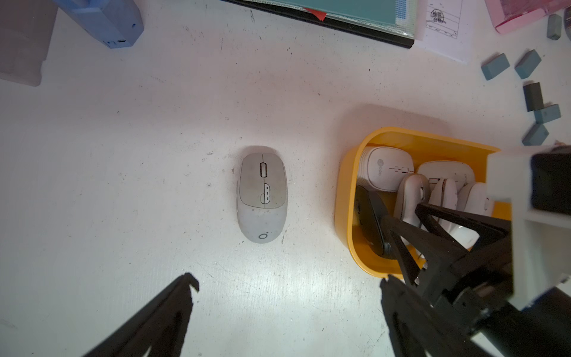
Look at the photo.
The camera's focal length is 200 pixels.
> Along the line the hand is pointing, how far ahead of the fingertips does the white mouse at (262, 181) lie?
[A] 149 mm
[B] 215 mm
A
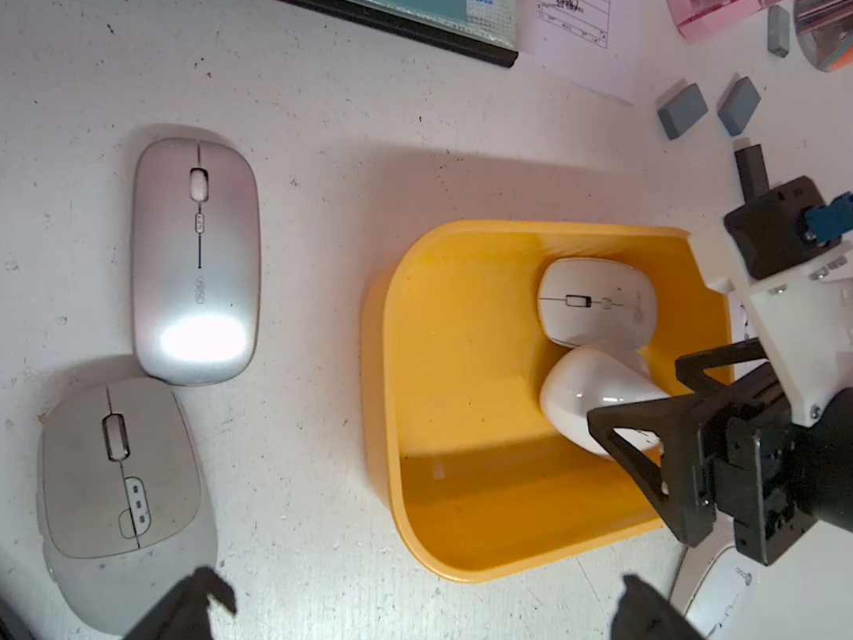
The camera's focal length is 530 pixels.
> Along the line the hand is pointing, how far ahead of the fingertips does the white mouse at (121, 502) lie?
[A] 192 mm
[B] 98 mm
B
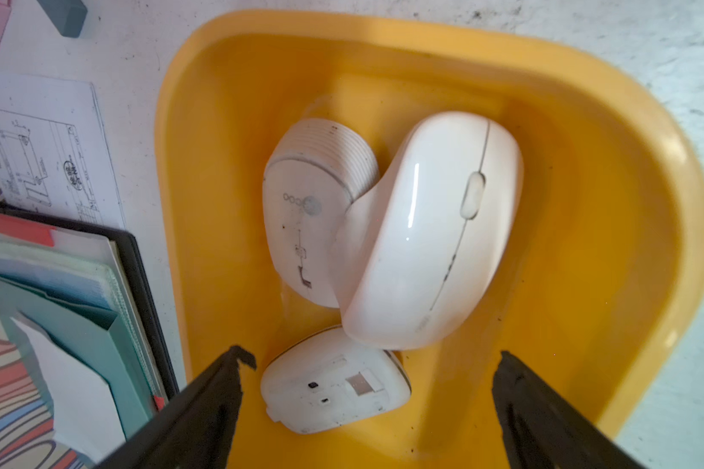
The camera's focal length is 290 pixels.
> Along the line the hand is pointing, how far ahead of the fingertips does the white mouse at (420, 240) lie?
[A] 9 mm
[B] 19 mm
B
